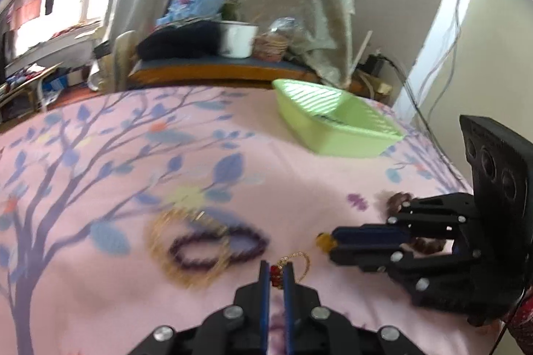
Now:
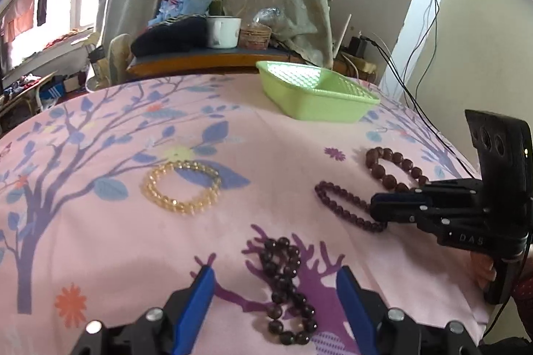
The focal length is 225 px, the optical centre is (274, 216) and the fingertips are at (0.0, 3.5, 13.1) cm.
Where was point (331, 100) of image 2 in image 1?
[355, 137]
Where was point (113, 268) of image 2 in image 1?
[121, 345]
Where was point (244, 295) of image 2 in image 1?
out of view
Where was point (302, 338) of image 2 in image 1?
out of view
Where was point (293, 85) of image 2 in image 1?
[315, 116]
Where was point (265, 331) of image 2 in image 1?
out of view
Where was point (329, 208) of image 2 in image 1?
[354, 275]
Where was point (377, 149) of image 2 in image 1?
[399, 195]
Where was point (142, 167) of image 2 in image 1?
[144, 213]
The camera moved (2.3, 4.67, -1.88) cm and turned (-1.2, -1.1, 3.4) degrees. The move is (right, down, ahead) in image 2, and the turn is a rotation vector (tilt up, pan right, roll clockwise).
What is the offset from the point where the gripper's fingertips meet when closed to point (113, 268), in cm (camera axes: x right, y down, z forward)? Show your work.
Same point in image 1: (121, 345)
Lens distortion: too large to triangulate
Depth ≈ 12.2 cm
Right of the camera ≈ -11.1 cm
Down from the camera ≈ 3.6 cm
From the fingertips = (right, down, depth) - fingertips = (-11.1, 3.6, 12.2) - (0.0, 3.5, 13.1) = (-11.1, 0.1, -0.9) cm
Would the fingertips close on that exact spot? no
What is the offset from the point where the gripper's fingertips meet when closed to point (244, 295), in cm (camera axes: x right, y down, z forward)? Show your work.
Same point in image 1: out of view, so can't triangulate
Depth ≈ 13.4 cm
Right of the camera ≈ -1.9 cm
Down from the camera ≈ 5.0 cm
From the fingertips = (right, down, depth) - fingertips = (-1.9, 5.0, 13.4) - (0.0, 3.5, 13.1) = (-1.9, 1.5, 0.3) cm
Would the fingertips close on that exact spot? maybe
